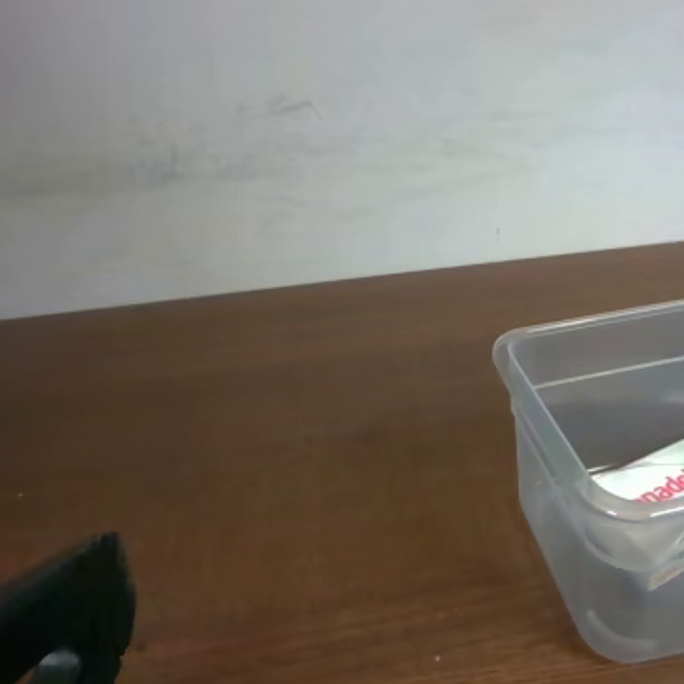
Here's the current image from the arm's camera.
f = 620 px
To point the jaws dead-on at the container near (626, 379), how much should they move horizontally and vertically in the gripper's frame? 10.0cm to the right, then 8.7cm down
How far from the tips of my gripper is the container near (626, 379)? Approx. 24.9cm
